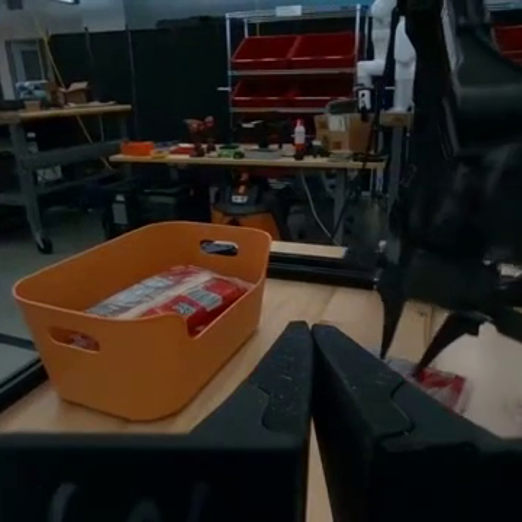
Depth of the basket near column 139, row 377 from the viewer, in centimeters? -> 42.5 centimeters
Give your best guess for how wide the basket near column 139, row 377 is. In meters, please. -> 0.279 meters
